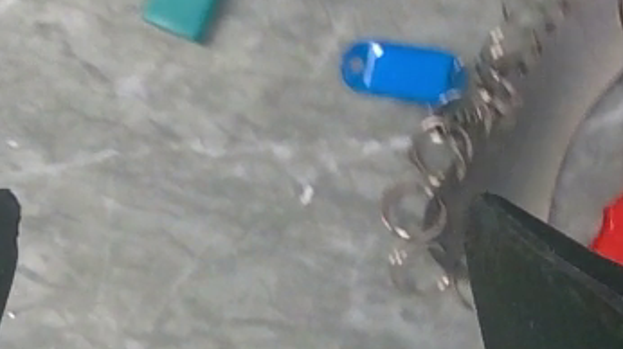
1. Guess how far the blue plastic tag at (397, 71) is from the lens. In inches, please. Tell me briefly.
The range from the camera to the blue plastic tag at (397, 71) is 12.2 inches.
